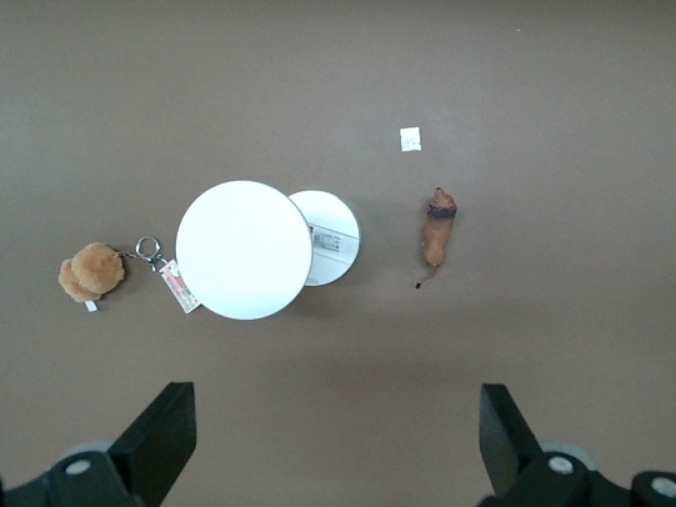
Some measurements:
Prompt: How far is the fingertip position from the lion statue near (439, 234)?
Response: 0.412 m.

